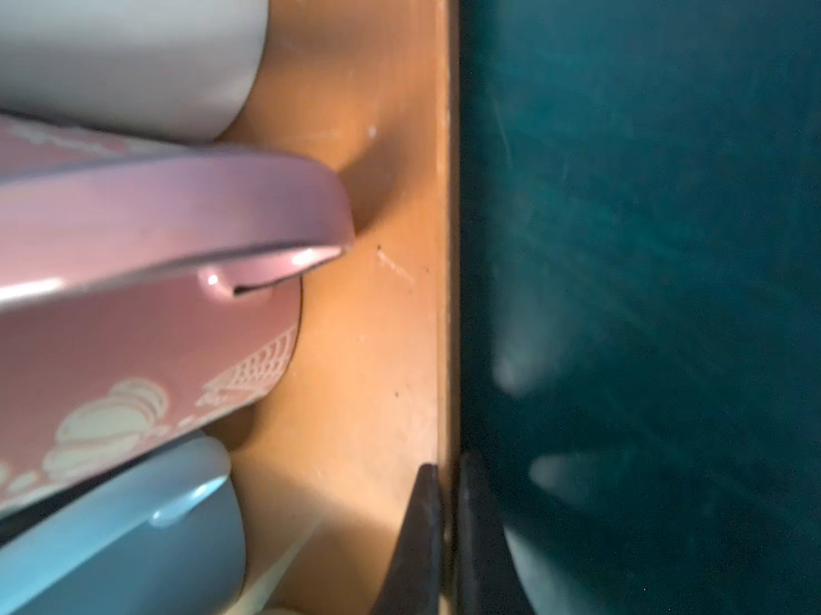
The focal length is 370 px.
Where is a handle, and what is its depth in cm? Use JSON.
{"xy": [151, 494], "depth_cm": 10.5}
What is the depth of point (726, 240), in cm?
6.6
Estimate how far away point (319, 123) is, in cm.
9.7
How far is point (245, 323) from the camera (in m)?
0.09
